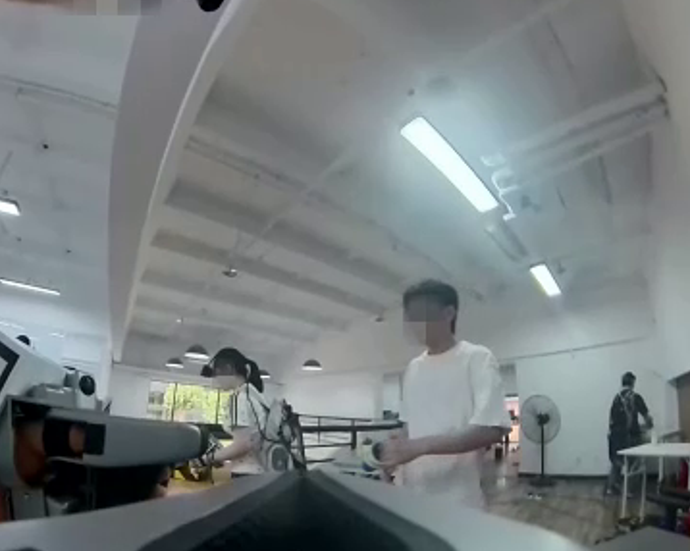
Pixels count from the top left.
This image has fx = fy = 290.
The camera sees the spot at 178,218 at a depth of 3.65 m.
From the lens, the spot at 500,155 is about 1.89 m away.
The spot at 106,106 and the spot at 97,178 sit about 1.13 m from each other.
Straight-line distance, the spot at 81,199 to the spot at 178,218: 1.31 m.
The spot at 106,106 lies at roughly 1.91 m from the camera.
